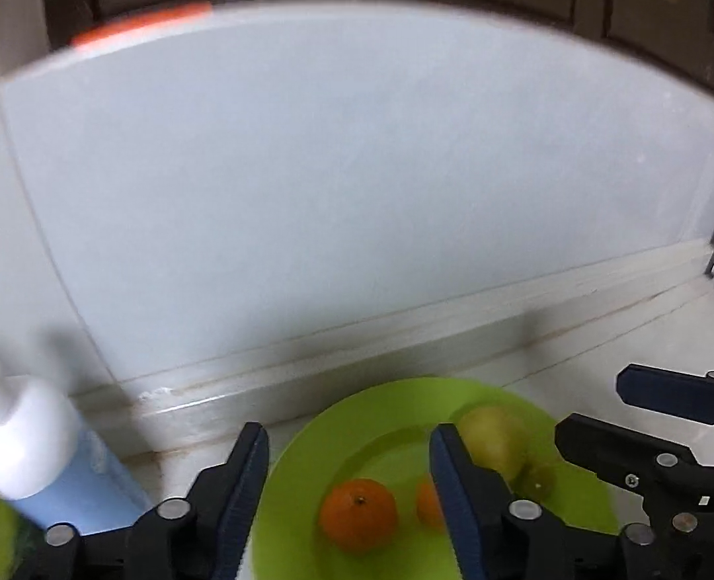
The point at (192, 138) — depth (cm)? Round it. 16 cm
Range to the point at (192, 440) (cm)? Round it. 25 cm
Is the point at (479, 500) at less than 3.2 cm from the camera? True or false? false
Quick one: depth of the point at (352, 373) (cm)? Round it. 27 cm
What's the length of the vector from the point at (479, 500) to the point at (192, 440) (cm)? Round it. 23 cm
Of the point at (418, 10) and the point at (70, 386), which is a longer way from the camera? the point at (70, 386)
